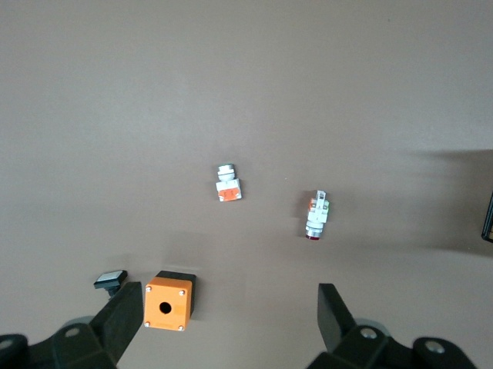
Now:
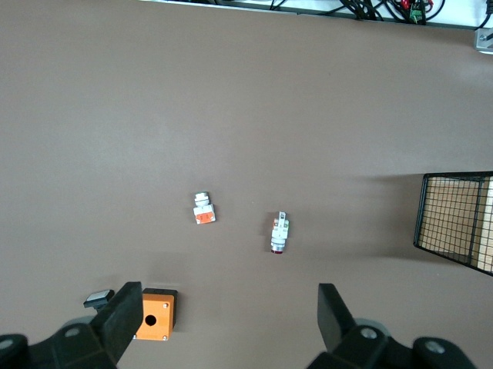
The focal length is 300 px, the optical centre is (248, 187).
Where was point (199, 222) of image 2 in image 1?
[222, 199]
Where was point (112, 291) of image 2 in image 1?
[124, 272]
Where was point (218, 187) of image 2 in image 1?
[246, 159]
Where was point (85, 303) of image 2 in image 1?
[95, 283]
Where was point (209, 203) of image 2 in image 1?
[234, 177]
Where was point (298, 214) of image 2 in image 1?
[340, 195]
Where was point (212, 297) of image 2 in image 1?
[236, 284]
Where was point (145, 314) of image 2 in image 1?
[160, 302]
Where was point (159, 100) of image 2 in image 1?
[179, 53]
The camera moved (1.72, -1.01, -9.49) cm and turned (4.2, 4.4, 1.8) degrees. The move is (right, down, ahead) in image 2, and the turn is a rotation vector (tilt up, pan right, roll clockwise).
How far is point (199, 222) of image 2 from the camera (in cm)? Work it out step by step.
Same point in image 1: (222, 199)
Lens distortion: small
Without the rotation = (222, 199) rotated by (-4.2, -4.4, -1.8) degrees = (199, 223)
Disparity in y = 223 - 222 = 1 px, too small to triangulate
Estimated depth ≈ 59.9 cm
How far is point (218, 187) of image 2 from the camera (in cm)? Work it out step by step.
Same point in image 1: (246, 159)
Lens distortion: small
Without the rotation = (246, 159) rotated by (-4.2, -4.4, -1.8) degrees = (222, 181)
Disparity in y = 181 - 187 = -6 px, too small to triangulate
Estimated depth ≈ 62.4 cm
